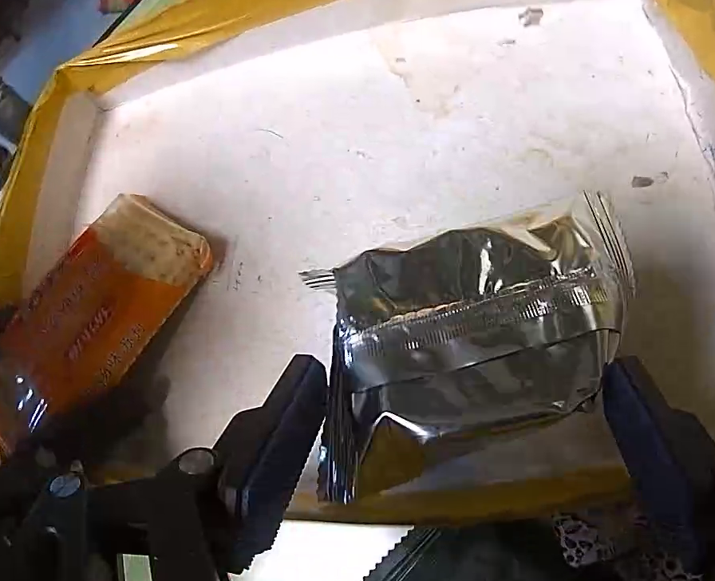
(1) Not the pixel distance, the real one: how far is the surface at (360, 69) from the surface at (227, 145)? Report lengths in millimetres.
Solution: 66
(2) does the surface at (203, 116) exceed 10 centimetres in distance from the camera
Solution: yes
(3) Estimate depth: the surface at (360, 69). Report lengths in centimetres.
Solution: 18.9
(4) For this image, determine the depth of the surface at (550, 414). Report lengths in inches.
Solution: 3.9
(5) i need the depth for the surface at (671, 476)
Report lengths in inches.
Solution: 2.7
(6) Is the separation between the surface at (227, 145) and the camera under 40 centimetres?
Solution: yes
